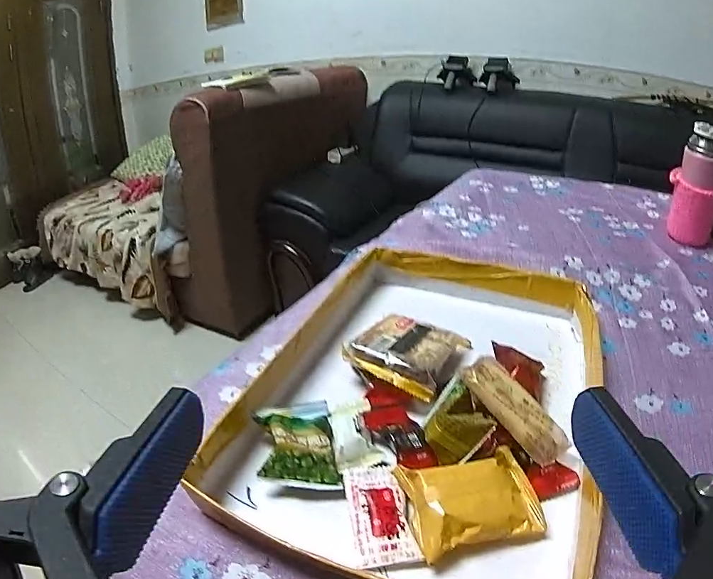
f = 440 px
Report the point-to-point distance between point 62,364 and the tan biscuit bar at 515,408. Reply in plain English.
The real-world distance between point 62,364 and the tan biscuit bar at 515,408 is approximately 1.843 m.
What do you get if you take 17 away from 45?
28
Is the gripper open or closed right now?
It's open.
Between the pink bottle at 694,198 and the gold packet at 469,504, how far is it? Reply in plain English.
The distance from the gold packet at 469,504 to the pink bottle at 694,198 is 0.555 m.
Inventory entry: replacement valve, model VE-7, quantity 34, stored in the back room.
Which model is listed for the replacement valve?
The replacement valve is listed as model VE-7.
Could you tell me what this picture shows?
A gripper reaches toward a shallow box of wrapped snacks on a purple floral tablecloth, with a black sofa and a covered bed or couch in the room behind.
